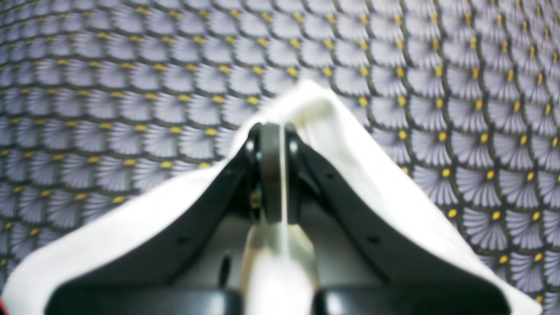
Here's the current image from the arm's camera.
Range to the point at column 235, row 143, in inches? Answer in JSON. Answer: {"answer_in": 7.2}
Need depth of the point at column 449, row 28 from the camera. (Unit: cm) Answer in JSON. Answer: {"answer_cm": 20.6}
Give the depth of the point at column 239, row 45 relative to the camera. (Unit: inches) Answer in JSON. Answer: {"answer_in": 8.1}
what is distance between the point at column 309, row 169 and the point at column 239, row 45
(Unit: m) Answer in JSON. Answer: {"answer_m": 0.163}
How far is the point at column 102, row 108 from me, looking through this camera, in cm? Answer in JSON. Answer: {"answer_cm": 19.4}
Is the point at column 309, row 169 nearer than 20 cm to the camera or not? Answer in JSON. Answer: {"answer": true}
